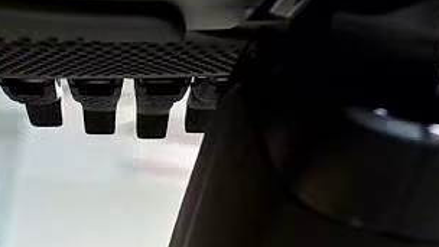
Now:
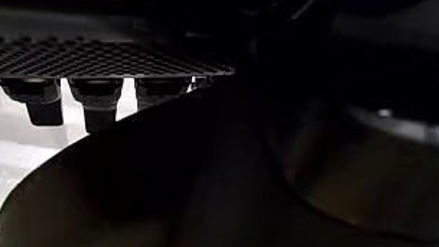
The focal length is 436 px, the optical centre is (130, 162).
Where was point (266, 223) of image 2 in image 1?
on the gripper
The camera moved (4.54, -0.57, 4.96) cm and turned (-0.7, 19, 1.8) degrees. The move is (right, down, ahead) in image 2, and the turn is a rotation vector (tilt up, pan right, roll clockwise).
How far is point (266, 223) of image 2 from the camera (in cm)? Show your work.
In image 1: it moves with the camera, so can't triangulate
Estimated depth ≈ 6.0 cm
